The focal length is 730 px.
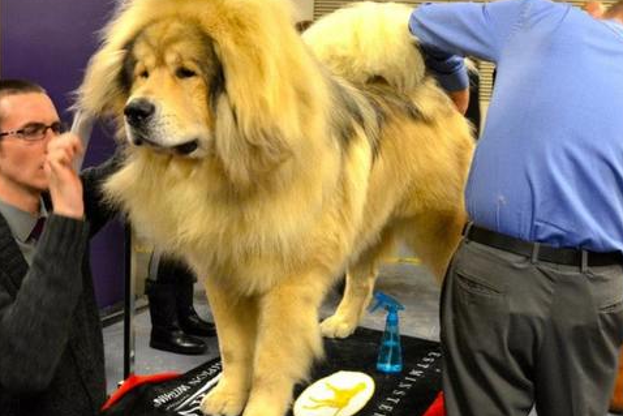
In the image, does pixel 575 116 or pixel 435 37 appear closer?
pixel 575 116

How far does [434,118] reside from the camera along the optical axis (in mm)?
2354

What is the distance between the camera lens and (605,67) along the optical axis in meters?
1.61

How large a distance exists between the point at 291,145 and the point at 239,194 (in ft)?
0.57

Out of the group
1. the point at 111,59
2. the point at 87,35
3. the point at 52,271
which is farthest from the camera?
the point at 87,35

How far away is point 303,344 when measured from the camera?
1820 mm

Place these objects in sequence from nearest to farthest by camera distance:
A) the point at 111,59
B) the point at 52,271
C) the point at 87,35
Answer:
1. the point at 52,271
2. the point at 111,59
3. the point at 87,35

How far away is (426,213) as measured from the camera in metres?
2.36

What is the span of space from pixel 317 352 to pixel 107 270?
2.55 m

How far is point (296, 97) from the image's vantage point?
169cm

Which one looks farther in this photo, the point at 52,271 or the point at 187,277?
the point at 187,277

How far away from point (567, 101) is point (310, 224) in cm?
65

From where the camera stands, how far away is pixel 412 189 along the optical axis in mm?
2311

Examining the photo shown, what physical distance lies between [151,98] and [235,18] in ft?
0.84

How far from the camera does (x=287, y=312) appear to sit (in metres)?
1.81

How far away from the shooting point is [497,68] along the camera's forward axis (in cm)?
179

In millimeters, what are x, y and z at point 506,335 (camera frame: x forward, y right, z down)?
(1649, 436, 286)

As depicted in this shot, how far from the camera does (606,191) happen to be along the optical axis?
5.30 feet

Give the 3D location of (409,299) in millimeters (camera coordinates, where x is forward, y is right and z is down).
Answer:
(5005, 669, 621)

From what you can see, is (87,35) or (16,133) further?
(87,35)

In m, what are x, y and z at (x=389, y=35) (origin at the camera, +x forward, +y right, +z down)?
(2.16, 0.23, -0.50)

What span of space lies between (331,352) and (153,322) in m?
1.63

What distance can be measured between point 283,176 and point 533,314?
643 millimetres
